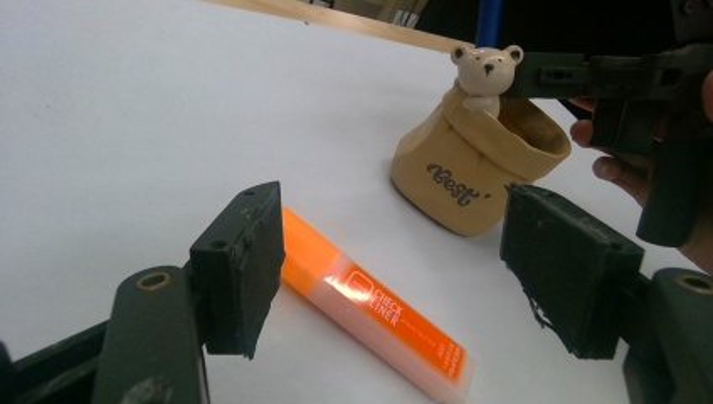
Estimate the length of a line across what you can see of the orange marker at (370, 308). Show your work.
Real size ~ 2.4 cm
Edges: (351, 332), (386, 288)
Apparent size = sqrt((386 - 351)**2 + (332 - 288)**2) = 56 px
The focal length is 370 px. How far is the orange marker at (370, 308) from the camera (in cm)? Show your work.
Depth = focal length * real size / apparent size = 370 * 2.4 / 56 = 15.9 cm
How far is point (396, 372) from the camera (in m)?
0.160
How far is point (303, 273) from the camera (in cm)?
15.6
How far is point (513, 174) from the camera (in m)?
0.201
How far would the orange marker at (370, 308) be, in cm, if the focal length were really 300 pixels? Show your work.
Depth = focal length * real size / apparent size = 300 * 2.4 / 56 = 12.9 cm
